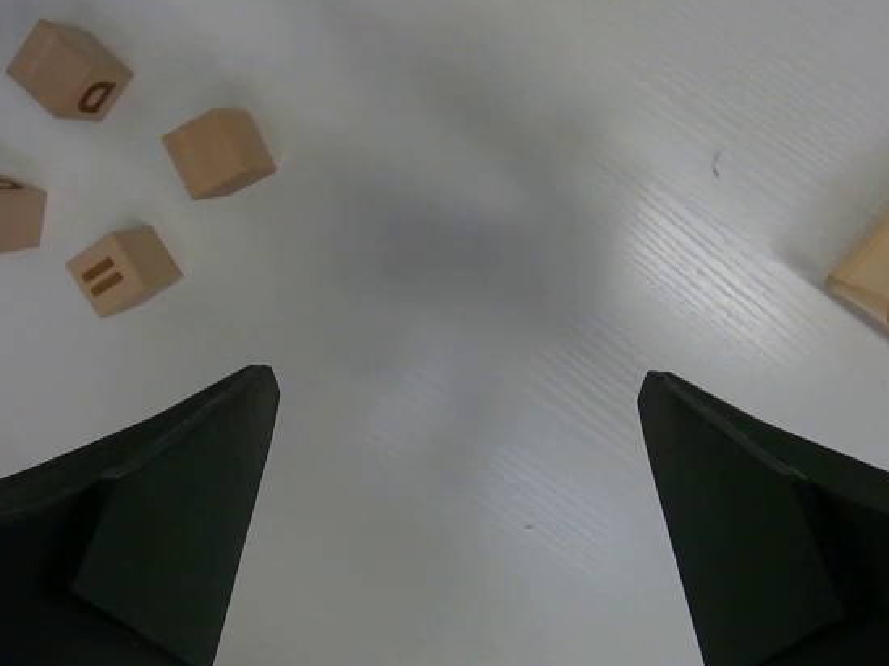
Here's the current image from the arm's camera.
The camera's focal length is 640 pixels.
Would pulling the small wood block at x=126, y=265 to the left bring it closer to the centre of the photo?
no

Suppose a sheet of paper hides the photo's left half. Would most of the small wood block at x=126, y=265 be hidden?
yes

